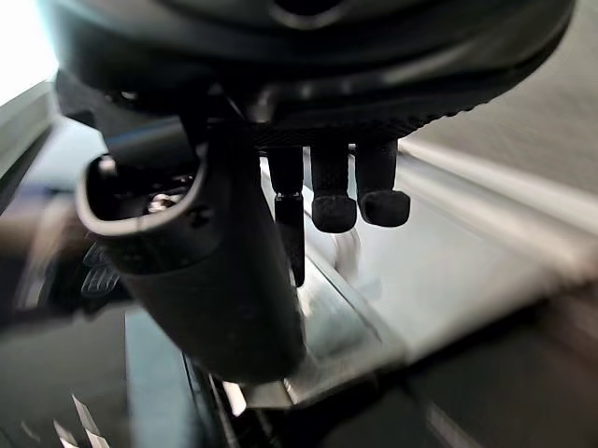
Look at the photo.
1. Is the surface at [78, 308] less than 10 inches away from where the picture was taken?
Yes.
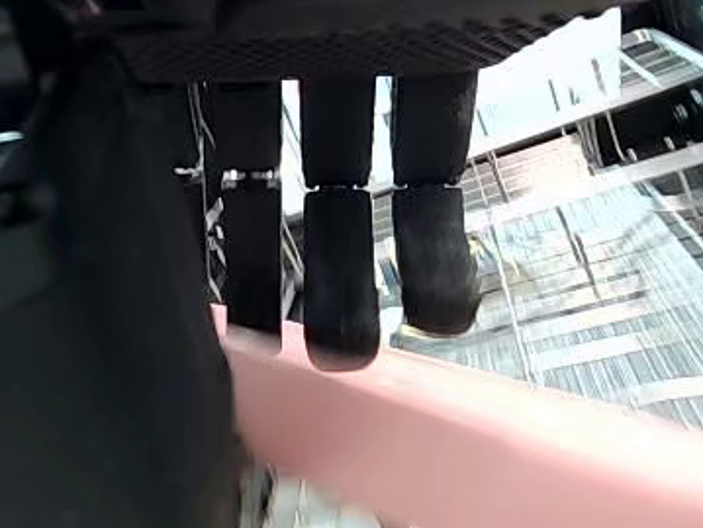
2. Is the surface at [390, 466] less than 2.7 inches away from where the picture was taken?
No.
